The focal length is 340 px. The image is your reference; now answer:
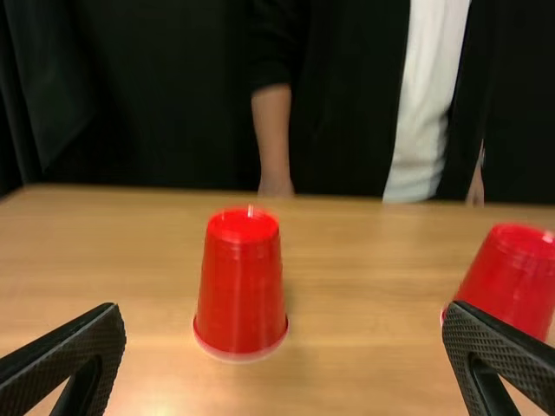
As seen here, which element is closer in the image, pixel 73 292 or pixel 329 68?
pixel 73 292

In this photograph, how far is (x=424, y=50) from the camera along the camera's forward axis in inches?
23.09

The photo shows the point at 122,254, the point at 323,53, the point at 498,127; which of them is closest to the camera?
the point at 122,254

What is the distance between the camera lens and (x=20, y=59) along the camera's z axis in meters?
0.613

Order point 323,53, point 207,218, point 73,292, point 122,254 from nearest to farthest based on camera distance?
point 73,292
point 122,254
point 207,218
point 323,53

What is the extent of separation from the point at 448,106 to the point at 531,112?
18.5cm

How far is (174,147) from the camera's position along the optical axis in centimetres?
69.9

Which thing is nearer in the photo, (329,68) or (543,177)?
(329,68)

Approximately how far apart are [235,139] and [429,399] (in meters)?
0.576

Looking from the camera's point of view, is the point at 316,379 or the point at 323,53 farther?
the point at 323,53

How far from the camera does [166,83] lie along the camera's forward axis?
2.154ft

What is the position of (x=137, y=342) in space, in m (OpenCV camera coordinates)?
(-0.130, 0.124, 0.306)

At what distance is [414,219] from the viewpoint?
594mm

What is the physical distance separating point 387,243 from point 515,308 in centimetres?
22.1

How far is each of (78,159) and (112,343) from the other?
2.354 feet

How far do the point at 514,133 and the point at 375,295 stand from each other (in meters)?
0.531

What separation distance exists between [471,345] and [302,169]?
616 mm

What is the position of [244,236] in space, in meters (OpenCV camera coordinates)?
(-0.029, 0.024, 0.273)

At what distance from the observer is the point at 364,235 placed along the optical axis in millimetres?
529

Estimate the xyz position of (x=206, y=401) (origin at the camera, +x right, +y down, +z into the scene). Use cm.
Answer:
(-5.7, 15.1, 25.9)

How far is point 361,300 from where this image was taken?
38.4cm

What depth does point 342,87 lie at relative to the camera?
61.3 cm

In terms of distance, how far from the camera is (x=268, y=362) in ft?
0.974
